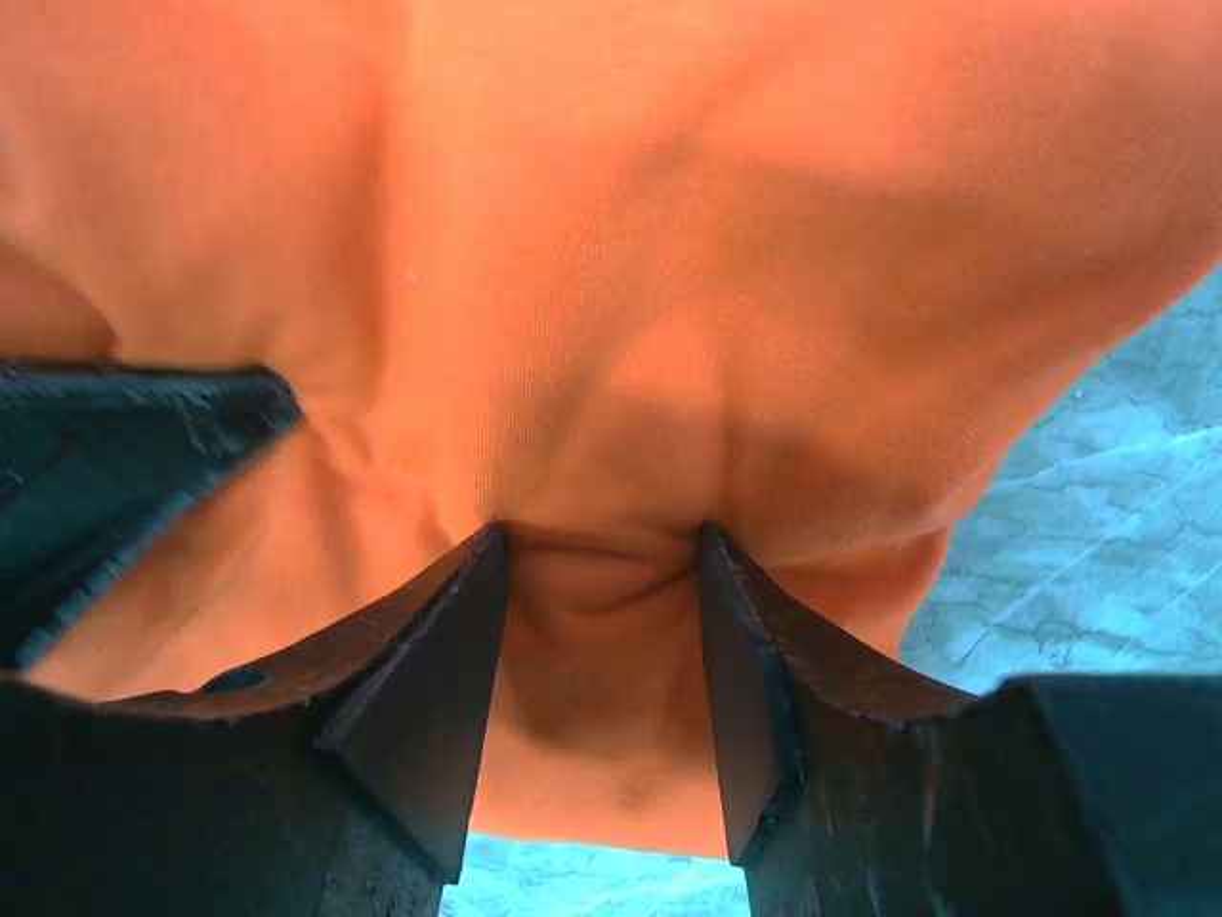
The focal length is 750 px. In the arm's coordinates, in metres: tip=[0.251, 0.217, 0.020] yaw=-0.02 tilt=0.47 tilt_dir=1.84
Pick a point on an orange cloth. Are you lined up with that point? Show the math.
Orange cloth: pixel (613, 276)
Where the gripper would land: (599, 547)
Offset right in the picture ≈ 0.005 m
Offset up in the picture ≈ 0.055 m
Picture right, in the arm's axes = (cos(yaw), sin(yaw)) = (cos(-0.02), sin(-0.02)) = (1.000, -0.020)
Picture up, in the arm's axes = (-sin(yaw), cos(yaw)) = (0.020, 1.000)
Move = offset right · picture right + offset up · picture up = 0.005 · (1.000, -0.020) + 0.055 · (0.020, 1.000) = (0.006, 0.055) m
Goal = tip + move = (0.251, 0.217) + (0.006, 0.055) = (0.257, 0.272) m
Distance to move = √(0.006² + 0.055²) = 0.055 m
Lined up (within 0.02 m)? 0.055 ≥ 0.02, so no
